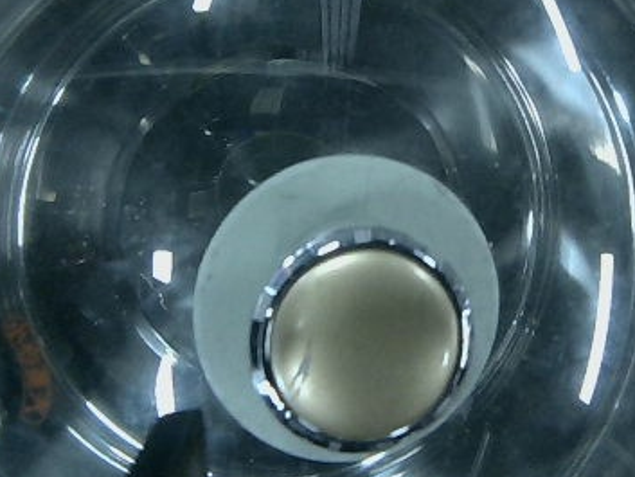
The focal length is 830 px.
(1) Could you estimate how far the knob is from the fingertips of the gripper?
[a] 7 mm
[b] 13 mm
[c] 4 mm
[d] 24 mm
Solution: d
